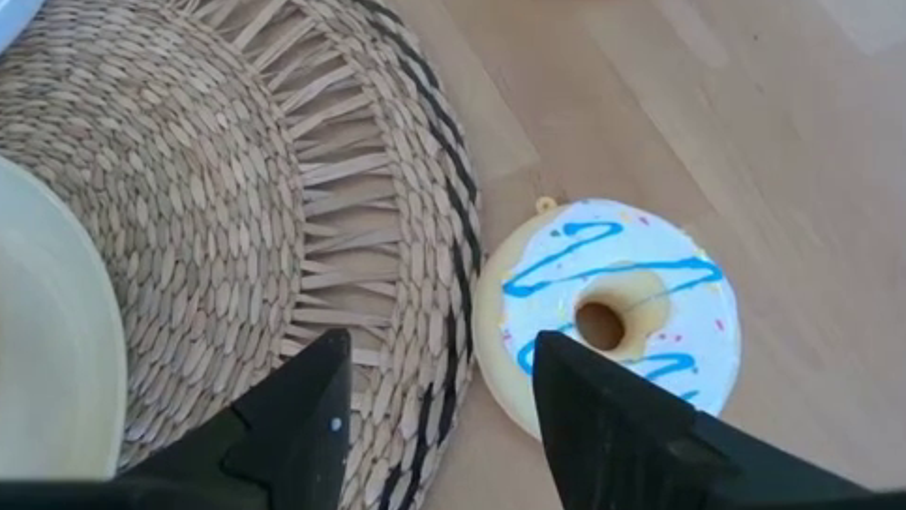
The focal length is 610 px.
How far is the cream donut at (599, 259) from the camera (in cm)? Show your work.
Physical size ≈ 8.0 cm
Opposite edges: (475, 329), (733, 296)
Apparent size = sqrt((733 - 475)^2 + (329 - 296)^2) = 260 px
Depth = focal length * physical size / apparent size = 610 * 8.0 / 260 = 18.8 cm
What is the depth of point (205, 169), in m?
0.238
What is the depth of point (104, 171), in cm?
24.0
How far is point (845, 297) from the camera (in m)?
0.215
